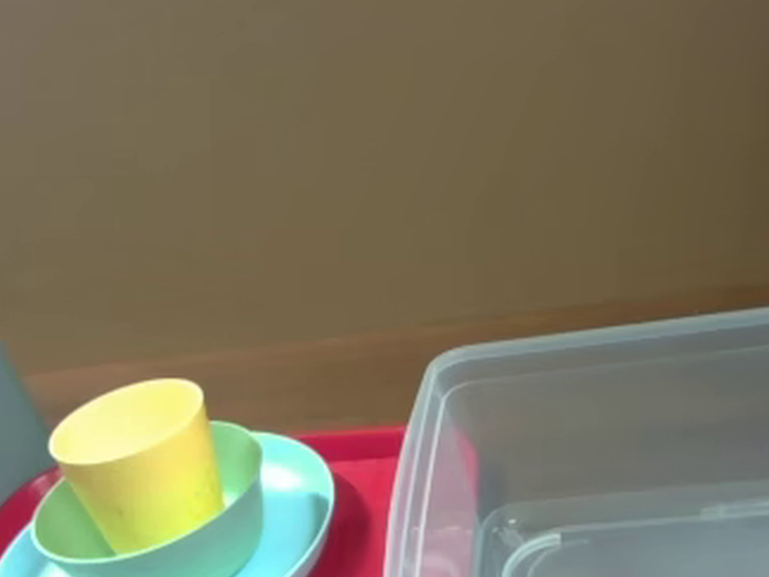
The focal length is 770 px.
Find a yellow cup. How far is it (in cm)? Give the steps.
Location: (133, 445)
Edges: (76, 491), (210, 437)
Span in pixels = √((210 − 76)² + (491 − 437)²) = 144 px
Physical span ≈ 6.4 cm
Depth = focal length × physical span / span in pixels = 770 × 6.4 / 144 = 34.2 cm
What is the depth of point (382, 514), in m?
0.416
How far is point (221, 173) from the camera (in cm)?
60.4
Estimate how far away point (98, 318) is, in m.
0.680
